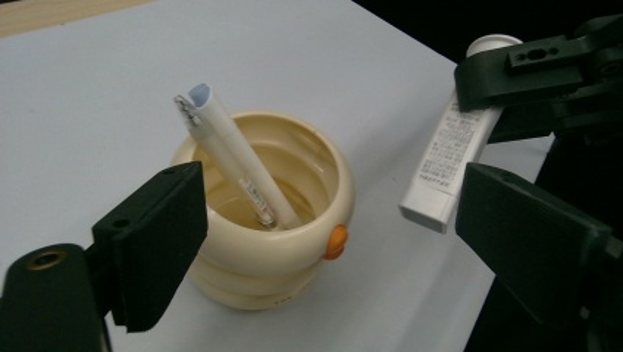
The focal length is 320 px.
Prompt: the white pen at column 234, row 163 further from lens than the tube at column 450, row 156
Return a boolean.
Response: true

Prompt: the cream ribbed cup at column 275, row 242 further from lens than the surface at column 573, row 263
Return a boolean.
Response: true

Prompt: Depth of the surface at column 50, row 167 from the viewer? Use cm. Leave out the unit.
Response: 24.4

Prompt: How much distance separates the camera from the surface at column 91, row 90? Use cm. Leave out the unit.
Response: 29.8

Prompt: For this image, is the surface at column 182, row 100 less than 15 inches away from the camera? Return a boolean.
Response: true

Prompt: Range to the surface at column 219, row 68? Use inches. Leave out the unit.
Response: 14.1

